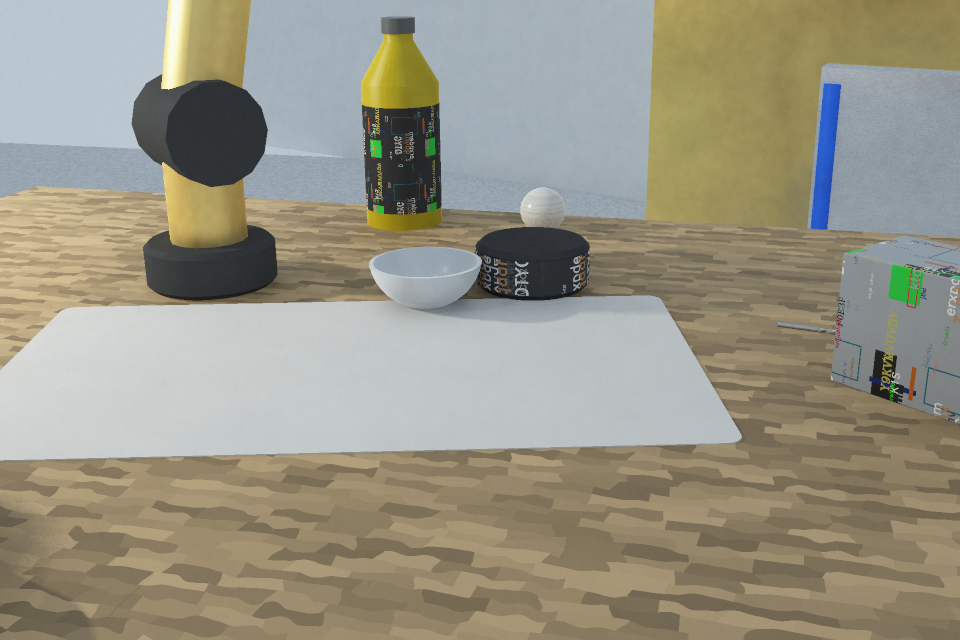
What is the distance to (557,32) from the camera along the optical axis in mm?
4592

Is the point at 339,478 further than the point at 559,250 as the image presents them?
No

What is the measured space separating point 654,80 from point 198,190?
148.3 centimetres

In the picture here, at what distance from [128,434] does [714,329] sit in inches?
14.91

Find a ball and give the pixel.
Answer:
[542,208]

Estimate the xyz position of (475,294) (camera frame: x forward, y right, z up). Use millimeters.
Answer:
(811, -3, 19)

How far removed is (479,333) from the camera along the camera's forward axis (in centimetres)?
73.0

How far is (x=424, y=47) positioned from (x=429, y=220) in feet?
13.806

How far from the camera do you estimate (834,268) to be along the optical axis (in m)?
0.863

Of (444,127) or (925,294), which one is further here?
(444,127)

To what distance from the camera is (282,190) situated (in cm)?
482.0

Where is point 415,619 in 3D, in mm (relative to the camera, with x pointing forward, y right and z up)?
(427, -25, -117)

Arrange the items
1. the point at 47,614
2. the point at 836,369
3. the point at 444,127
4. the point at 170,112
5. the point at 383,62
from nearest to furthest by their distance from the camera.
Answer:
the point at 47,614
the point at 836,369
the point at 170,112
the point at 383,62
the point at 444,127

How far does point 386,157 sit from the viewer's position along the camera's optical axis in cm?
96.8

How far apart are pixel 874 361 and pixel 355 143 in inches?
196.54

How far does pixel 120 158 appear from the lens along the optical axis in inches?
219.09

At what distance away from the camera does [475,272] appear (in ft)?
2.528

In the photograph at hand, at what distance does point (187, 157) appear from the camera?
0.769 meters
